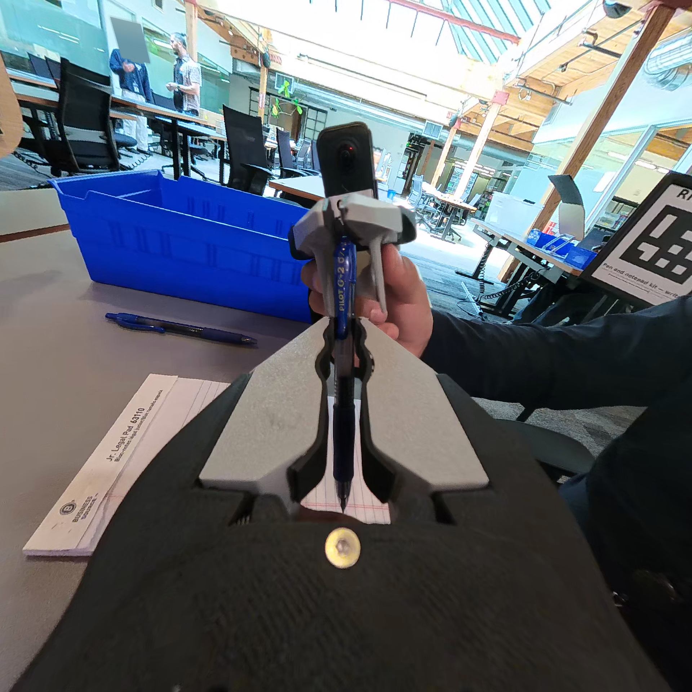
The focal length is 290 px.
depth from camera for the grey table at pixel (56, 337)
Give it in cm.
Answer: 24.9cm.
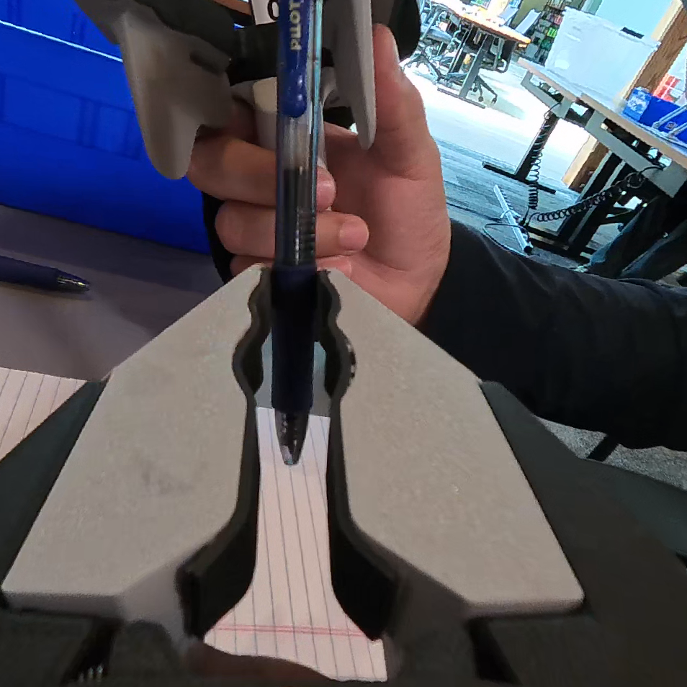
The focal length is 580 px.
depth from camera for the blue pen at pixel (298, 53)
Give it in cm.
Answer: 11.8cm.
